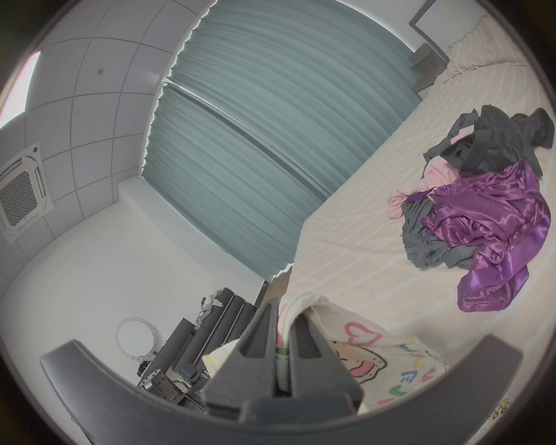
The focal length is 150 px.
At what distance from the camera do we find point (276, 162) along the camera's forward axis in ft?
4.70

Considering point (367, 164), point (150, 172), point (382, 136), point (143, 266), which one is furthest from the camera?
point (150, 172)

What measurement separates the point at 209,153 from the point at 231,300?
6.104 ft

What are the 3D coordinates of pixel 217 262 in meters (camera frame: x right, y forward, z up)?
(-0.847, 2.006, -0.572)

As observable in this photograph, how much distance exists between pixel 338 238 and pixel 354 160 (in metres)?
0.99

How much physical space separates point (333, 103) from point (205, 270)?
2.35m

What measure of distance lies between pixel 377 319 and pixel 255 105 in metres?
1.69

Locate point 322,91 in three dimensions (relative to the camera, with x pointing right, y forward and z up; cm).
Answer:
(39.3, 101.7, 113.6)

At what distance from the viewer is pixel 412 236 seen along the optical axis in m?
0.26

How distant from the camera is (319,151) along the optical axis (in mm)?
1281

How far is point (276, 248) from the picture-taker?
6.473 ft

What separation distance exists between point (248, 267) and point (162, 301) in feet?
4.34

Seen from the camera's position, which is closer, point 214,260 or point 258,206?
point 258,206

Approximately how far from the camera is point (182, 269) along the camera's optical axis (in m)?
1.95

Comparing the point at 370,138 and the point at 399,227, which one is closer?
the point at 399,227

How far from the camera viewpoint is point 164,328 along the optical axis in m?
1.32

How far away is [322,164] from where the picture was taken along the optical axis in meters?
1.33

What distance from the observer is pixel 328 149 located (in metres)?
1.25

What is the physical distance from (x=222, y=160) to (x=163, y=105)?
1.27m

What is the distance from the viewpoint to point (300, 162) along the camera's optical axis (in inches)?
53.81

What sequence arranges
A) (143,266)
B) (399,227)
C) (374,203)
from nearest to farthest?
(399,227) < (374,203) < (143,266)

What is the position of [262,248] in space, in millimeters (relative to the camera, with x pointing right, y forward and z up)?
(-206, 2026, -352)

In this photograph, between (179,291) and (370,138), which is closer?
(370,138)
